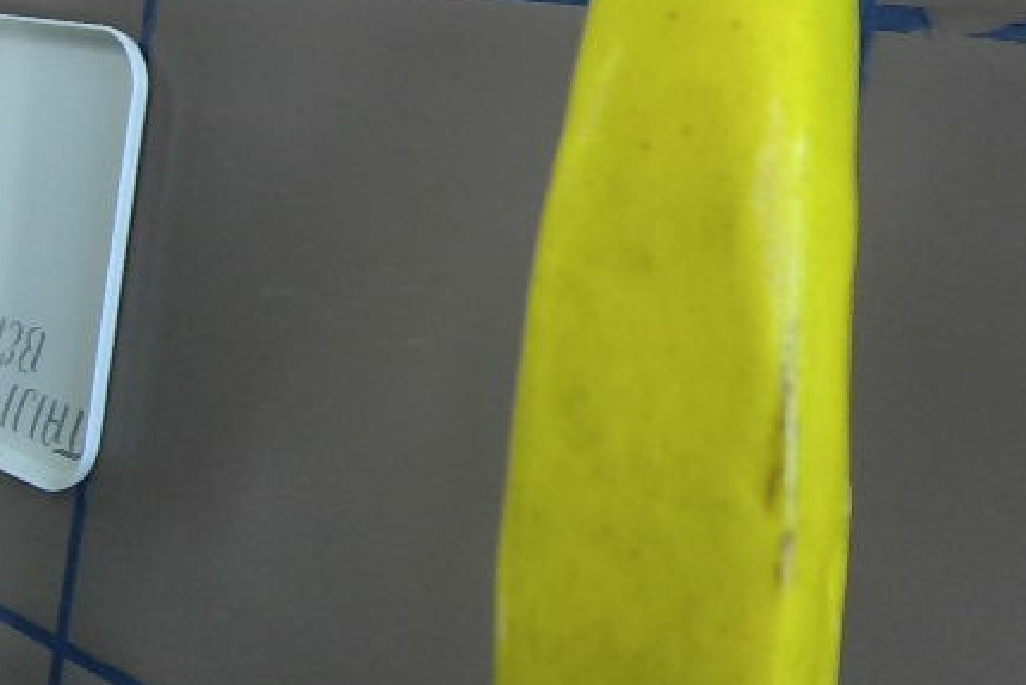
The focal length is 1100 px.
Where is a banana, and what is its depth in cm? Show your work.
Position in the image: (674, 511)
Edges: (528, 306), (850, 314)
Apparent size = √((850 - 528)² + (314 - 306)²) = 322 px
True size ≈ 3.7 cm
Depth = focal length · true size / apparent size = 1100 · 3.7 / 322 = 12.6 cm
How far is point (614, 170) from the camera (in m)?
0.13
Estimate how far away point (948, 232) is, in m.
0.41
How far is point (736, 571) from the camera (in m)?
0.11
